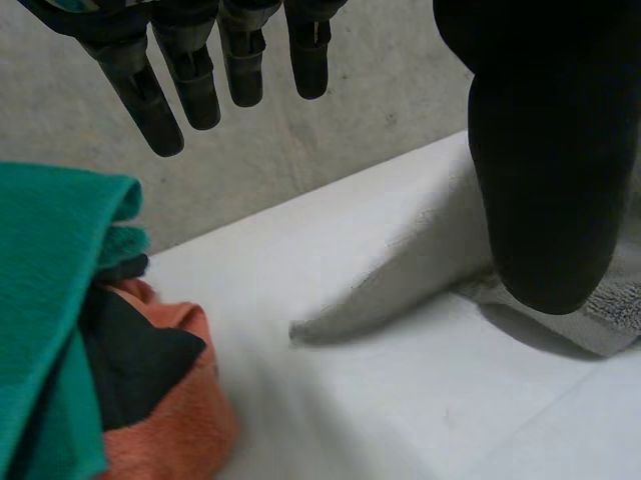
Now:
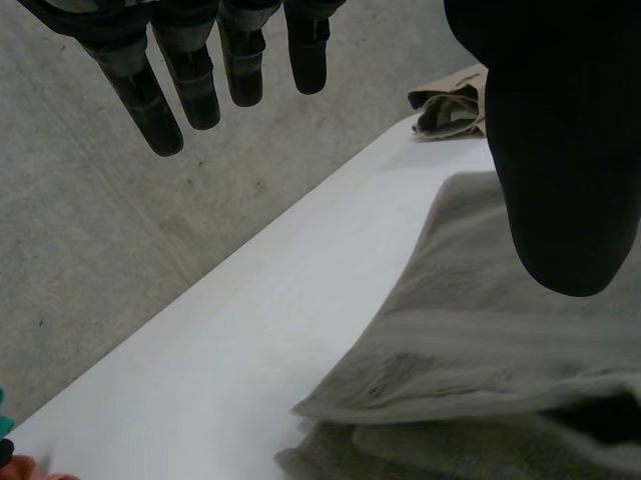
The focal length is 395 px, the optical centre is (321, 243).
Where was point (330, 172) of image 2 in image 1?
[460, 129]
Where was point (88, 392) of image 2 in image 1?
[192, 256]
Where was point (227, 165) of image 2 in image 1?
[368, 87]
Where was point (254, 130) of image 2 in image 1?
[404, 60]
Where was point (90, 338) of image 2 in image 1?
[199, 212]
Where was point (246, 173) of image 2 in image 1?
[383, 102]
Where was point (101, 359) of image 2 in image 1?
[202, 235]
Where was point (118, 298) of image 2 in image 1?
[233, 183]
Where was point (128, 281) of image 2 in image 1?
[246, 170]
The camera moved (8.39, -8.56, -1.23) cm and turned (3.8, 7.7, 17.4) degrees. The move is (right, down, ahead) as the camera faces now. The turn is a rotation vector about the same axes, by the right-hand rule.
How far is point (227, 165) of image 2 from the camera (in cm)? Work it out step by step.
Same point in image 1: (368, 87)
Lens distortion: small
Corrected for the turn = (368, 87) rotated by (-3.8, -7.7, -17.4) degrees = (271, 117)
Parallax in y = 117 - 165 = -48 px
Pixels from centre = 117 - 243 = -126 px
Depth = (focal length * move down - pixels from centre * move ahead) / parallax = (395 * (-8.56) - (-126) * (-1.23)) / (-48) = (-3381.2 - 154.98) / (-48) = -3536.18 / (-48) = 73.7 cm
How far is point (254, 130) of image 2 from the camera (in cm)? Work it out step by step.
Same point in image 1: (404, 60)
Lens distortion: small
Corrected for the turn = (404, 60) rotated by (-3.8, -7.7, -17.4) degrees = (297, 84)
Parallax in y = 84 - 130 = -46 px
Pixels from centre = 84 - 243 = -159 px
Depth = (focal length * move down - pixels from centre * move ahead) / parallax = (395 * (-8.56) - (-159) * (-1.23)) / (-46) = (-3381.2 - 195.57) / (-46) = -3576.77 / (-46) = 77.8 cm
